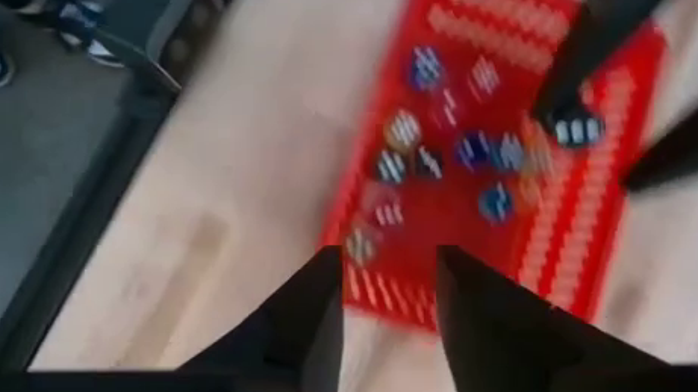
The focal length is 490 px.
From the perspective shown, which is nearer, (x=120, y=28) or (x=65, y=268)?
(x=120, y=28)

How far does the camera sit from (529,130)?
0.25m

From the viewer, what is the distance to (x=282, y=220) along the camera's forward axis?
24.2 cm

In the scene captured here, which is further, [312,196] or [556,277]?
[312,196]

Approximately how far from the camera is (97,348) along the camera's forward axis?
230 millimetres

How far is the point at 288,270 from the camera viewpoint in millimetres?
241

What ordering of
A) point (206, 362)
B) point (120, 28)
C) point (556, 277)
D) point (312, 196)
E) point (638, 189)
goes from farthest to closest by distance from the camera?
point (312, 196)
point (556, 277)
point (120, 28)
point (638, 189)
point (206, 362)

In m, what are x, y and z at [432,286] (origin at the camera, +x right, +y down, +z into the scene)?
(0.041, 0.044, 0.243)

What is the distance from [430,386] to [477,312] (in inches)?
7.25

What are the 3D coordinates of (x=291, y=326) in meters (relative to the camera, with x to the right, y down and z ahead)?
(-0.008, 0.018, 0.070)

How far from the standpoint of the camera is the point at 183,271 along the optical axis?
0.24m

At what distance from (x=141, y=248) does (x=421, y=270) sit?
13.5 centimetres

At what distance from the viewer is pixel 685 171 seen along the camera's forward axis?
0.14m

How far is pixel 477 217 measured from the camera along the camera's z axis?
24.7 centimetres

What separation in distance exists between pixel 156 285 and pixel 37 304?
55mm

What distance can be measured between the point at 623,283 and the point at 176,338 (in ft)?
0.75

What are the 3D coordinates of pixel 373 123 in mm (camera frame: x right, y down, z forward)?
(10, -28, 192)

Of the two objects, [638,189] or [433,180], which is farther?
[433,180]

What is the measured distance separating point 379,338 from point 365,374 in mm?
18

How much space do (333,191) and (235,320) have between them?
0.08m

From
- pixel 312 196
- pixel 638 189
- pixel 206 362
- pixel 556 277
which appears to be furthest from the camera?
pixel 312 196

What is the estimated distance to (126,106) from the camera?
234 millimetres

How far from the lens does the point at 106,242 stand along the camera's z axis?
23.3 centimetres
